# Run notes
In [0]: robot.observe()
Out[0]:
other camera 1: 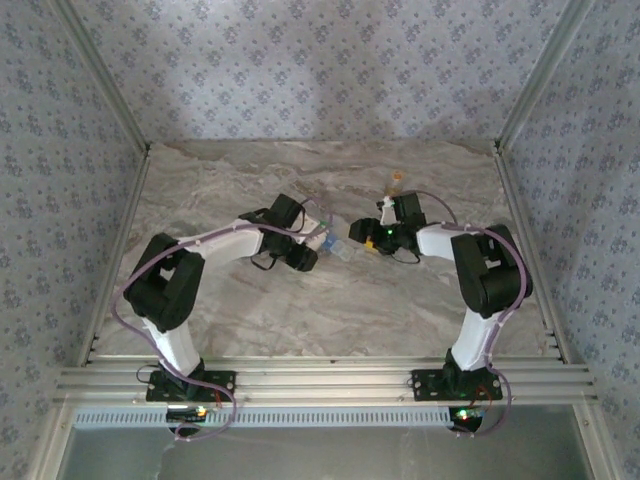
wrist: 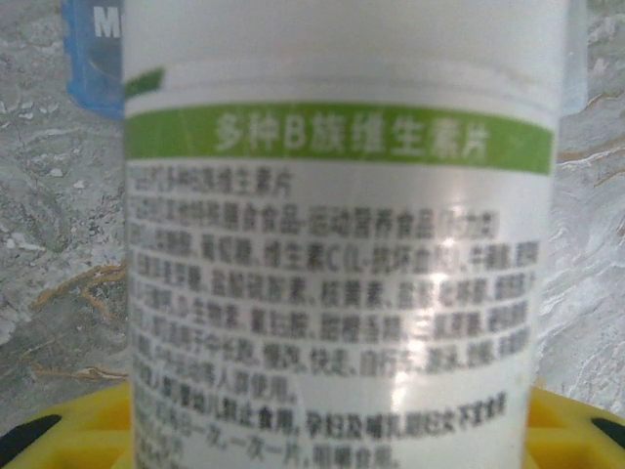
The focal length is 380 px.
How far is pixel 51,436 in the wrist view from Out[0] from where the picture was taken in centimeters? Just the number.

5.8

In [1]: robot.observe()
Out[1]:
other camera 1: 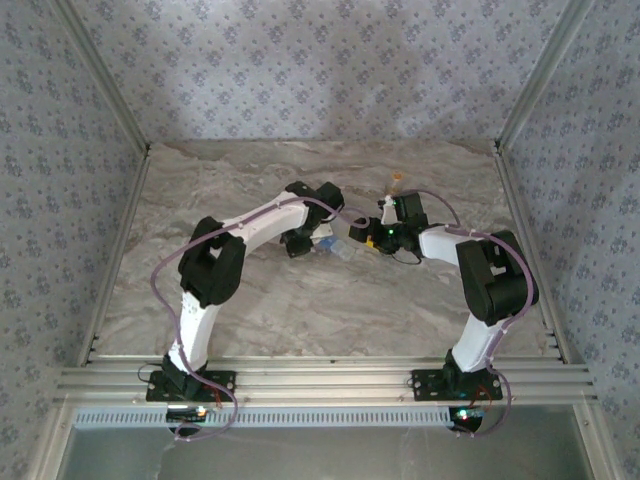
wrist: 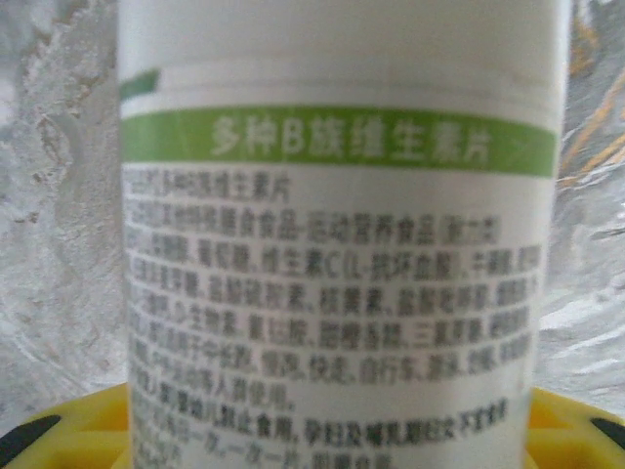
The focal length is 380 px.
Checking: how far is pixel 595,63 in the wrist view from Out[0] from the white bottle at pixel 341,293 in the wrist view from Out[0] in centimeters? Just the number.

15.8

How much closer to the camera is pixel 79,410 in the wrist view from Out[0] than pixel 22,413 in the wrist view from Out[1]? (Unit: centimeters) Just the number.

43.1

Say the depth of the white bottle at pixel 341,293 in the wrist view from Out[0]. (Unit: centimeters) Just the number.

4.4

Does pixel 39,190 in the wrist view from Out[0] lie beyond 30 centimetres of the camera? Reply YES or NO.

NO

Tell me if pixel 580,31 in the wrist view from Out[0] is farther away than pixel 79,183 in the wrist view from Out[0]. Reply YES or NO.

YES

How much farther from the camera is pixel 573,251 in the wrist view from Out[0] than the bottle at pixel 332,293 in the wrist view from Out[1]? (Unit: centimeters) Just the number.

10.1

